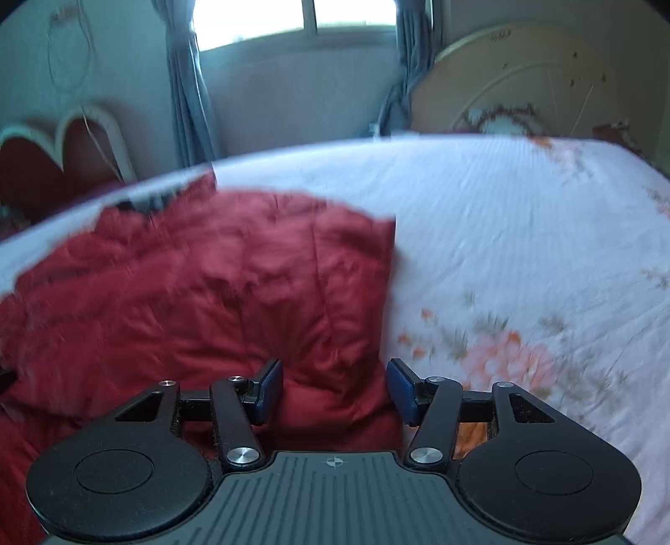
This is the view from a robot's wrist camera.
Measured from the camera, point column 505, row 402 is 7.7 cm away.
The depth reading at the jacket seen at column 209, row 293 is 20.5 cm.
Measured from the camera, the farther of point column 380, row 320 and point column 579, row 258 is point column 579, row 258.
